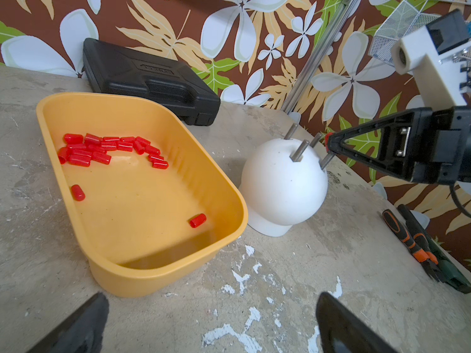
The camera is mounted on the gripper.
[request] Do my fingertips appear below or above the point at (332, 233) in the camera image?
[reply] Below.
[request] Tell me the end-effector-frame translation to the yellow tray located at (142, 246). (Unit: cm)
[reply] Left: 7.7 cm, then down: 6.8 cm, then forward: 11.2 cm.
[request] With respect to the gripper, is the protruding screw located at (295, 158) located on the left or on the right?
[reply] Right.
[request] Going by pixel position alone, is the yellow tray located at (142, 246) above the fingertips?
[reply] Yes.
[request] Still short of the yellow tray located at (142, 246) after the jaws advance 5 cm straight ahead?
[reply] Yes.
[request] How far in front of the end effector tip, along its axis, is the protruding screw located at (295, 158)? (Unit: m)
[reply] 0.184 m.
